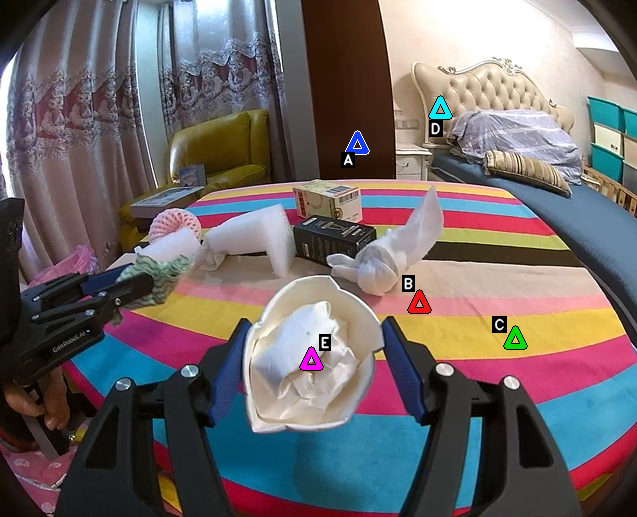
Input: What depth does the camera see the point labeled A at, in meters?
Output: 0.754
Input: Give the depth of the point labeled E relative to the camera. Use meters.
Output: 0.096
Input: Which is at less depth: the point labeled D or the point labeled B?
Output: point labeled B
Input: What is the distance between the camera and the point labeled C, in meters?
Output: 0.149
